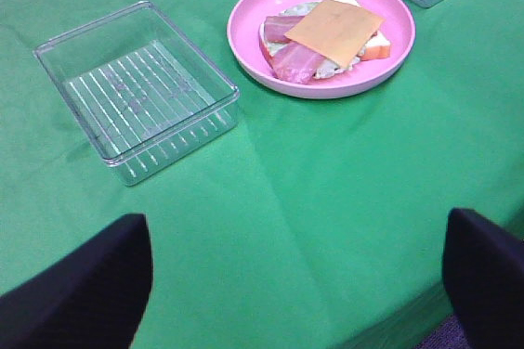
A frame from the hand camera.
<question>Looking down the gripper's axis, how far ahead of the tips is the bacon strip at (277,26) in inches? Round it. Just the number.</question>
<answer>17</answer>
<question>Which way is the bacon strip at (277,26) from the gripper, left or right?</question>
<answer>left</answer>
